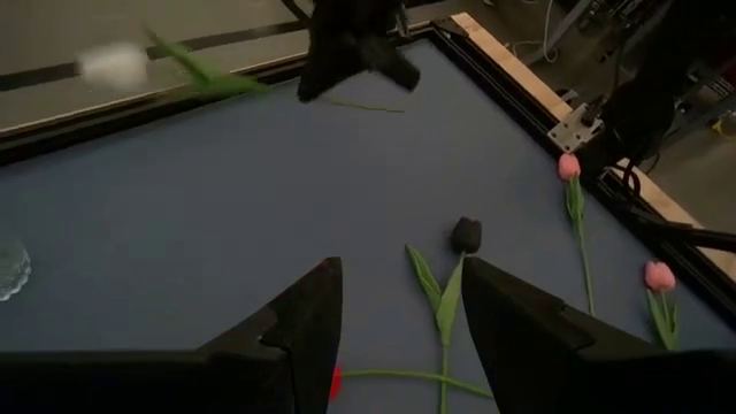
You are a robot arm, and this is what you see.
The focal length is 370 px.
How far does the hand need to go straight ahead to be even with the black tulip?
298 mm
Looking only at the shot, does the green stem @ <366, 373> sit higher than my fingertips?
no
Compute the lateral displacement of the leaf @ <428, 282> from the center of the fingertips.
right by 52 mm
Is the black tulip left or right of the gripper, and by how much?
right by 100 mm
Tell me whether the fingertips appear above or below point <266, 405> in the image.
above
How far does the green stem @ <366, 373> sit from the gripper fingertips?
264 mm
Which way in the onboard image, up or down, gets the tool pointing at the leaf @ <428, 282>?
down
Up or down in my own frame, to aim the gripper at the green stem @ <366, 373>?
down
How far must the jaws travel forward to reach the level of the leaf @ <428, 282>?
258 mm
